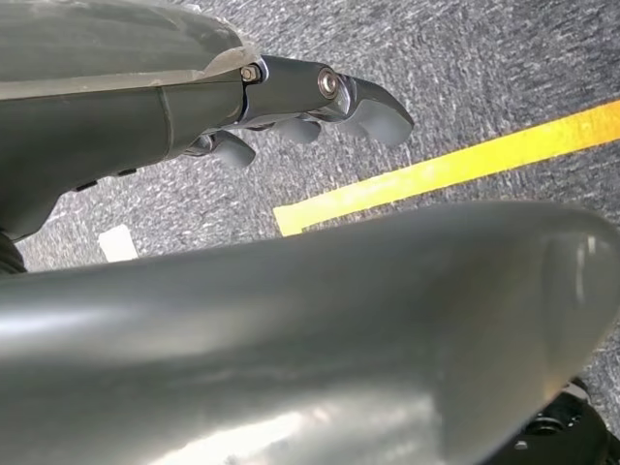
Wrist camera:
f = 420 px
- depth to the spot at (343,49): 0.648 metres
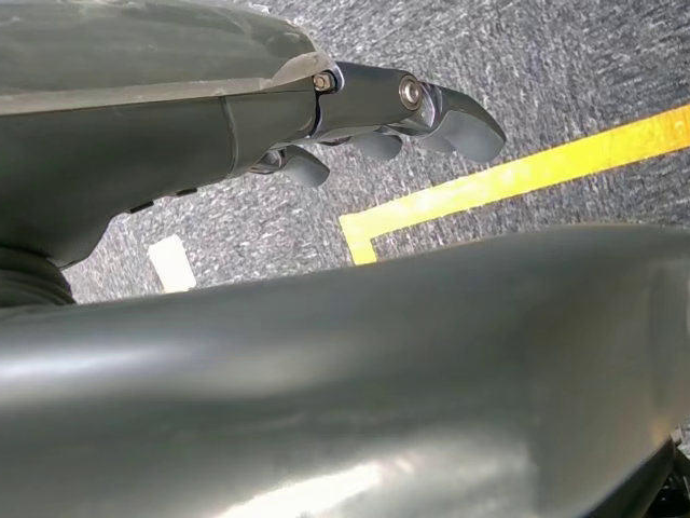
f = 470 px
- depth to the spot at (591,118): 0.554 metres
